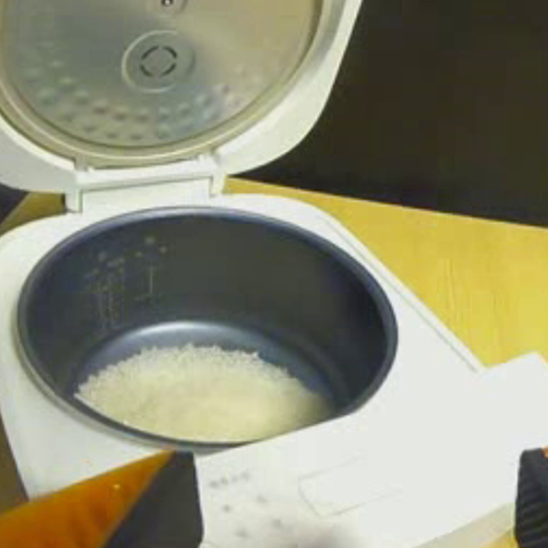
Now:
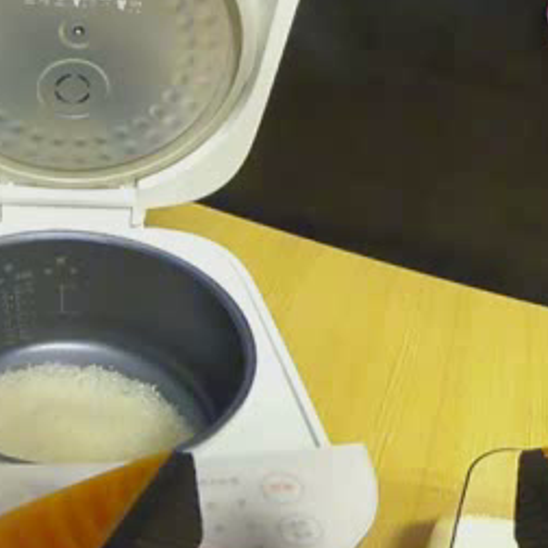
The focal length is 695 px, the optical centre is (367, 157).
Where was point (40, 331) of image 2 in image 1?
[132, 318]
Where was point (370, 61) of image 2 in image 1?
[398, 13]
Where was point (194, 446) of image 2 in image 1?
[385, 387]
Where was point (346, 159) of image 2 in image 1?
[375, 110]
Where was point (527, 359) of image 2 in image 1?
out of view
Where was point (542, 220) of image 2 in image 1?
out of view
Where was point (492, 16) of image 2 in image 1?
out of view
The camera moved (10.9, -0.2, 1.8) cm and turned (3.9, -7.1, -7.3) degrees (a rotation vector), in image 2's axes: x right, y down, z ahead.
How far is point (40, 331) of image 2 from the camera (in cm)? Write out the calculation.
Match in image 1: (132, 318)
Lens distortion: too large to triangulate
Depth ≈ 43.0 cm
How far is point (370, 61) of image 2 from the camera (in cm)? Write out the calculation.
Match in image 1: (398, 13)
Lens distortion: too large to triangulate
Depth ≈ 55.3 cm
